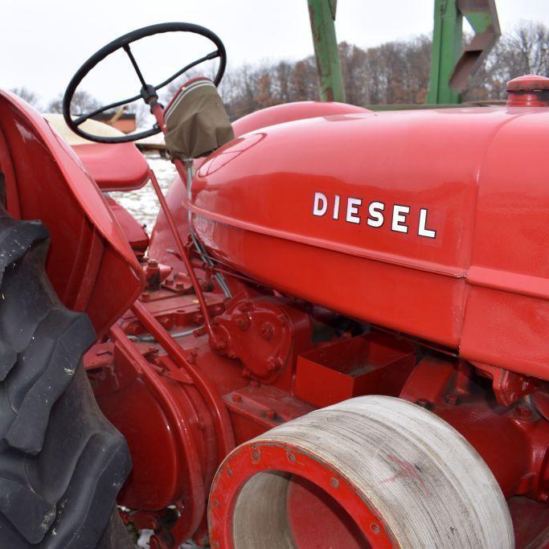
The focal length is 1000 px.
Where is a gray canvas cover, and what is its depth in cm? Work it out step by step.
Pixel: (197, 120)
Edge pixels: (191, 157), (203, 77)
Size in the image = √((203 − 191)² + (157 − 77)²) = 81 px
Actual size ≈ 20.2 cm
Depth = focal length × actual size ÷ size in the image = 1000 × 20.2 ÷ 81 = 249.4 cm
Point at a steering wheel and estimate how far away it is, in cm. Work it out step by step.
Pixel: (145, 88)
Edge pixels: (65, 120), (213, 33)
Size in the image = √((213 − 65)² + (120 − 33)²) = 172 px
Actual size ≈ 44.5 cm
Depth = focal length × actual size ÷ size in the image = 1000 × 44.5 ÷ 172 = 258.7 cm
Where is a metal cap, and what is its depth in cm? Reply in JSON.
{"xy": [530, 83], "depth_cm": 193.0}
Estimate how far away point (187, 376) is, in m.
2.310
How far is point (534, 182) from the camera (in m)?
1.649
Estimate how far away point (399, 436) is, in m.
1.671
